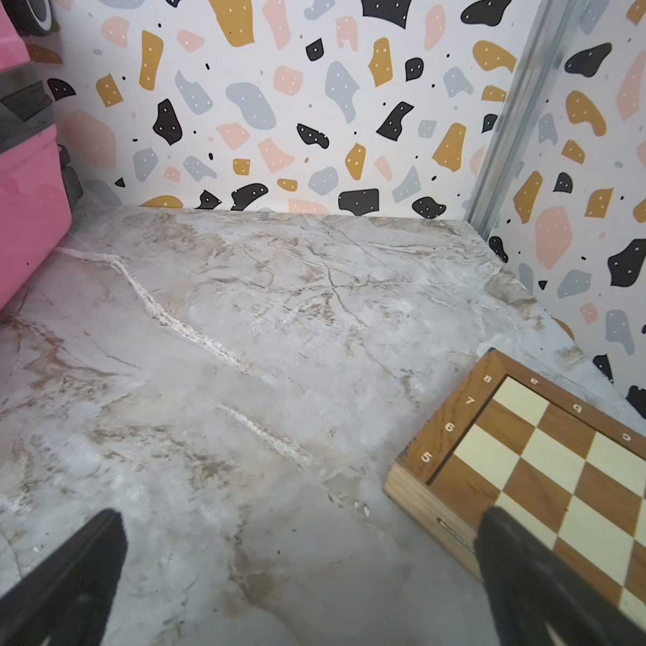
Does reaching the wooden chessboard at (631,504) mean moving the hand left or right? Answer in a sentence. To bring the tool in line with the wooden chessboard at (631,504), nudge it right.
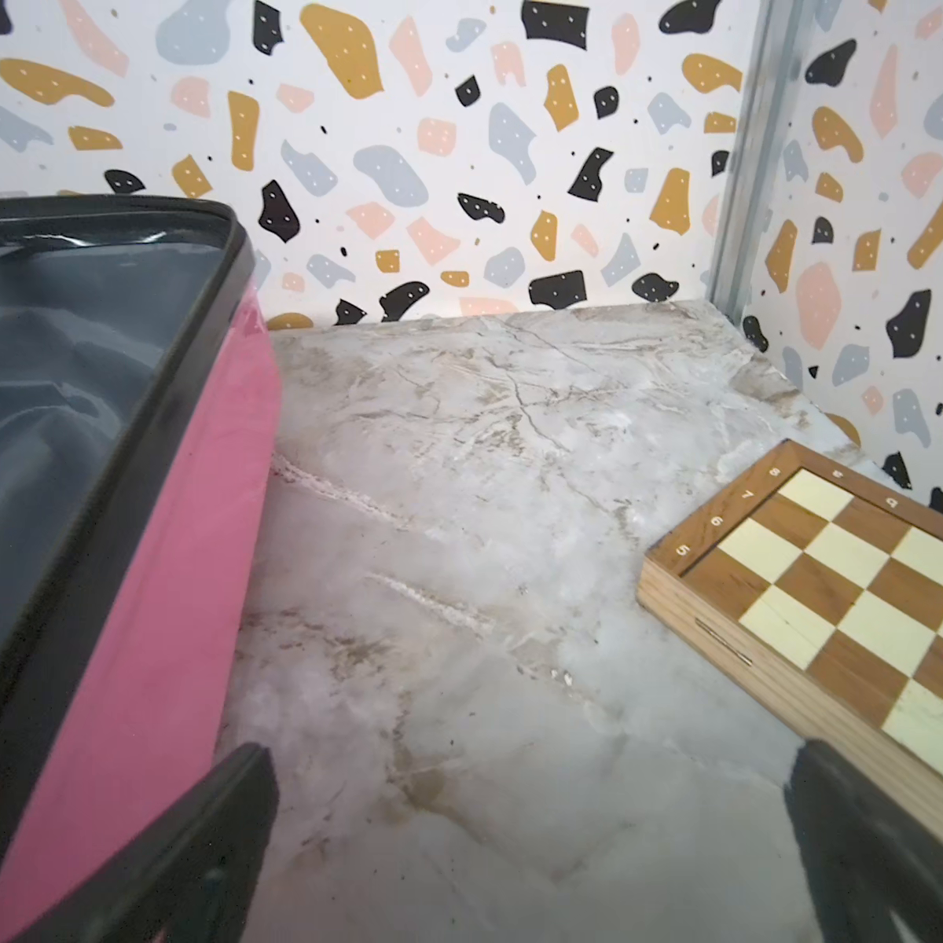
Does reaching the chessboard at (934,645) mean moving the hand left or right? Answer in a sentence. To bring the tool in line with the chessboard at (934,645), nudge it right.
